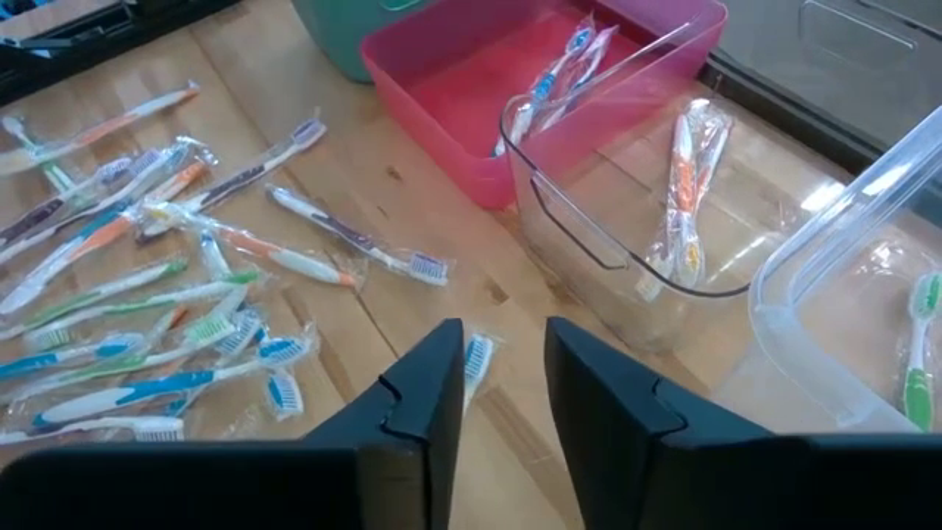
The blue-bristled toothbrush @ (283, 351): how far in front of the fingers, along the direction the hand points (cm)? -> around 16.5cm
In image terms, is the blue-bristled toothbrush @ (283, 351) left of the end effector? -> yep
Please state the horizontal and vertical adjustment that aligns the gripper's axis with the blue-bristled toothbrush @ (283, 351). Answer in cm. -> left 12.7cm, down 10.2cm
